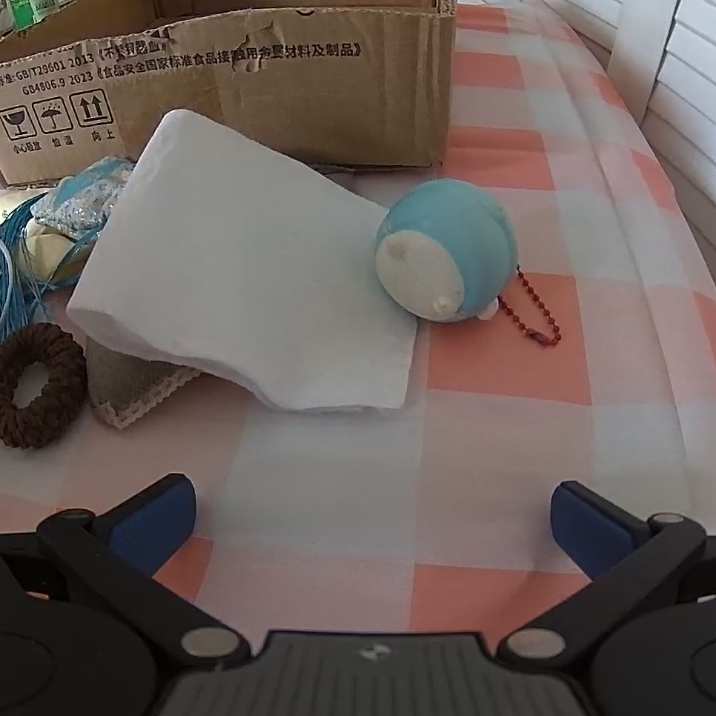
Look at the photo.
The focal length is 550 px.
If I'm looking through this camera, how far away is the small blue plush toy in meters? Roughly is fine. Tell me briefly. Close to 0.16 meters.
how wide would u say the small blue plush toy is
I need it in meters. Roughly is fine. Answer in a sentence. I'd estimate 0.04 meters.
Depth estimate for the white cloth near column 230, row 262, please. I need it in meters. Roughly is fine. Tell me briefly. 0.17 meters or so.
From the camera, how far is the cardboard box in meters? Roughly is fine. Answer in a sentence. The cardboard box sits about 0.19 meters away.
